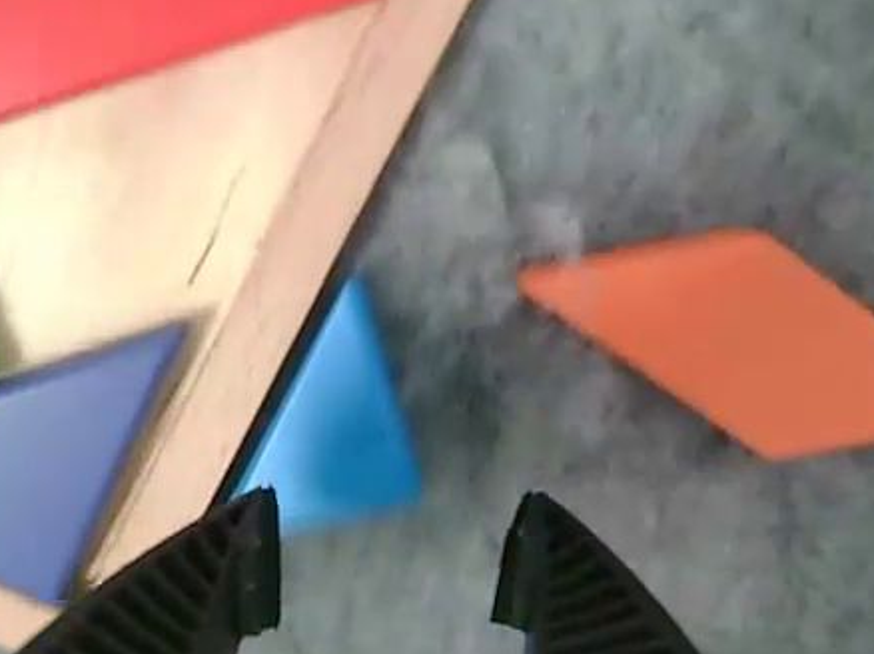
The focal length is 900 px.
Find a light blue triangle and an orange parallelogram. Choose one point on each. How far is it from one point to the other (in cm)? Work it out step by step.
Light blue triangle: pixel (330, 433), depth ≈ 13.4 cm
Orange parallelogram: pixel (739, 339), depth ≈ 13.0 cm
Difference across the image ≈ 6.1 cm
Depth difference = 13.4 − 13.0 = 0.4 cm
Distance = √(difference across the image² + depth difference²) = √(6.1² + 0.4²) = 6.1 cm
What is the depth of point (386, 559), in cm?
14.7
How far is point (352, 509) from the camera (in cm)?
13.8
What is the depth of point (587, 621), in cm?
10.0
